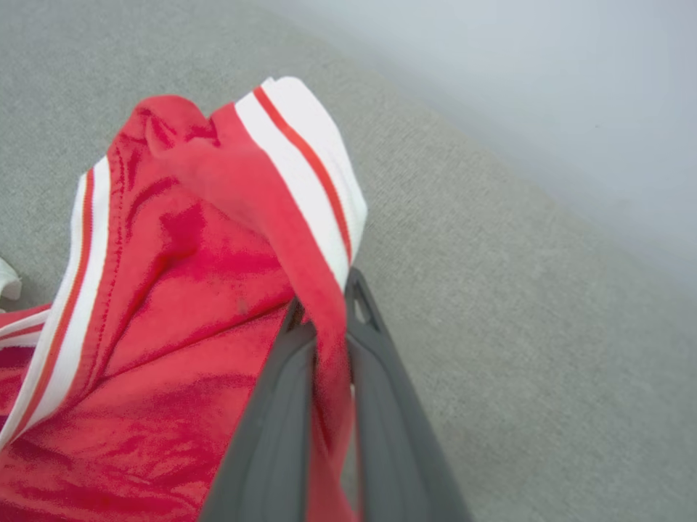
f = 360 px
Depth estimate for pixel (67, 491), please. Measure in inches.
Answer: 5.7 in
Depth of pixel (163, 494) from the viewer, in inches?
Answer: 5.9 in
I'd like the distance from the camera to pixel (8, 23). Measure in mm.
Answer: 274 mm
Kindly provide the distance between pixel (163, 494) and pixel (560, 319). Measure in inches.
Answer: 9.9 in
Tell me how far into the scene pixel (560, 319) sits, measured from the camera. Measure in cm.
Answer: 24.4 cm
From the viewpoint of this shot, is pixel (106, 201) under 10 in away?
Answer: yes
